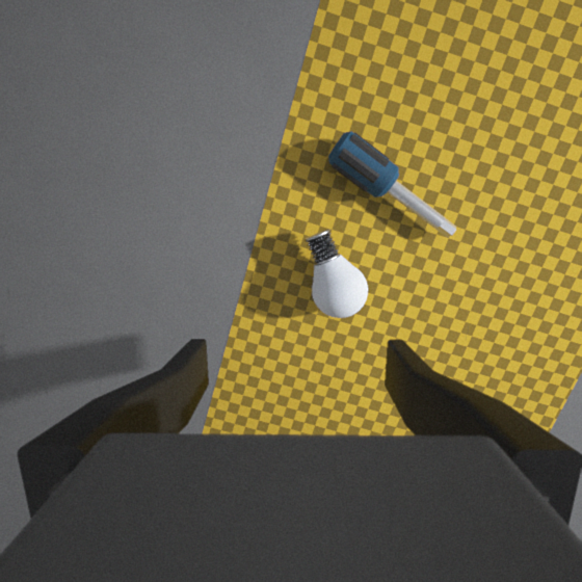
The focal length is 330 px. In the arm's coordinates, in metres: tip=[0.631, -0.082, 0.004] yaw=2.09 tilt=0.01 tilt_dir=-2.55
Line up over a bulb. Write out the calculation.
Bulb: at (335, 279)
Going straight down, the gripper lands at: (296, 310)
Offset right in the picture ≈ 0.022 m
Offset up in the picture ≈ 0.028 m
Picture right, in the arm's axes = (cos(yaw), sin(yaw)) = (cos(2.09), sin(2.09)) = (-0.496, 0.868)
Picture up, in the arm's axes = (-sin(yaw), cos(yaw)) = (-0.868, -0.496)
Move = offset right × picture right + offset up × picture up = 0.022 × (-0.496, 0.868) + 0.028 × (-0.868, -0.496) = (-0.035, 0.005) m
Target = tip + move = (0.631, -0.082) + (-0.035, 0.005) = (0.596, -0.077) m
Distance to move = √((-0.035)² + 0.005²) = 0.035 m
Lined up to begin with (within 0.02 m)? 0.035 ≥ 0.02, so no
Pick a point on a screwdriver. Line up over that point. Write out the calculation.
Screwdriver: at (380, 178)
Going straight down, the gripper lands at: (296, 310)
Offset right in the picture ≈ 0.047 m
Offset up in the picture ≈ 0.085 m
Picture right, in the arm's axes = (cos(yaw), sin(yaw)) = (cos(2.09), sin(2.09)) = (-0.496, 0.868)
Picture up, in the arm's axes = (-sin(yaw), cos(yaw)) = (-0.868, -0.496)
Move = offset right × picture right + offset up × picture up = 0.047 × (-0.496, 0.868) + 0.085 × (-0.868, -0.496) = (-0.097, -0.001) m
Target = tip + move = (0.631, -0.082) + (-0.097, -0.001) = (0.534, -0.083) m
Distance to move = √((-0.097)² + (-0.001)²) = 0.097 m
Lined up to begin with (within 0.02 m)? 0.097 ≥ 0.02, so no
